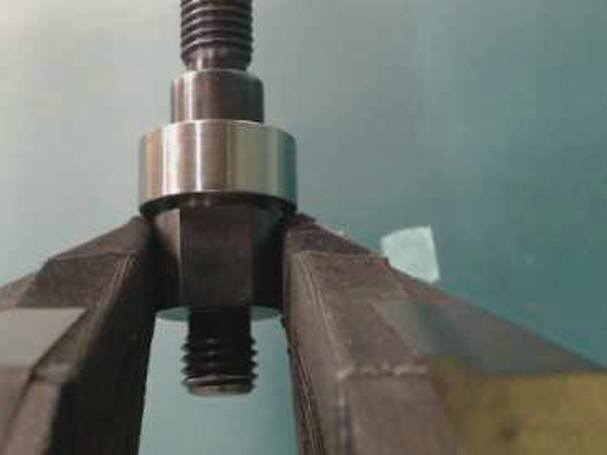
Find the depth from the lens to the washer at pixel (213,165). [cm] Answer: about 15.4 cm
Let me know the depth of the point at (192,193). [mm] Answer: about 153 mm
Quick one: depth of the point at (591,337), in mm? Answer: about 226 mm
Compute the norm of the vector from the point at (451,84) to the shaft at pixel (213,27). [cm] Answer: about 10.2 cm
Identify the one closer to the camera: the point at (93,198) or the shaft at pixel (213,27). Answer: the shaft at pixel (213,27)
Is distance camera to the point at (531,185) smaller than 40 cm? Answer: yes
